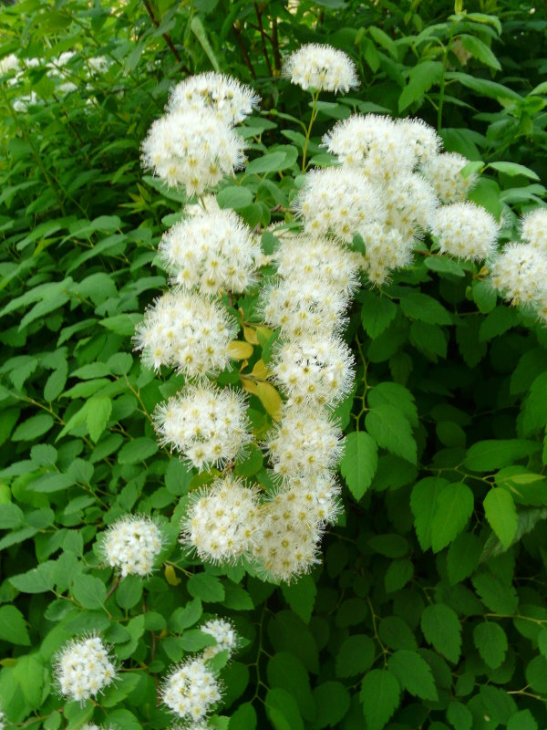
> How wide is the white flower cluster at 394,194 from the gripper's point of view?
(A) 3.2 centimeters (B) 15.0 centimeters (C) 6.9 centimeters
(C)
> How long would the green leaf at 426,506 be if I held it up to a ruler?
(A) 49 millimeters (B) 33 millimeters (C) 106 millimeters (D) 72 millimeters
(B)
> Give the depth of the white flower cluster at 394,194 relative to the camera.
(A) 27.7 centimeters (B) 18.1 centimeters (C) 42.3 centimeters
(C)
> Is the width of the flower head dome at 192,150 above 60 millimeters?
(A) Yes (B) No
(B)
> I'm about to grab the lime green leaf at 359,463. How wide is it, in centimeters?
1.5 centimeters
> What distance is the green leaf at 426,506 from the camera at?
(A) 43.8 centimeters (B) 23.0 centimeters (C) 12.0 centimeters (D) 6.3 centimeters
(A)
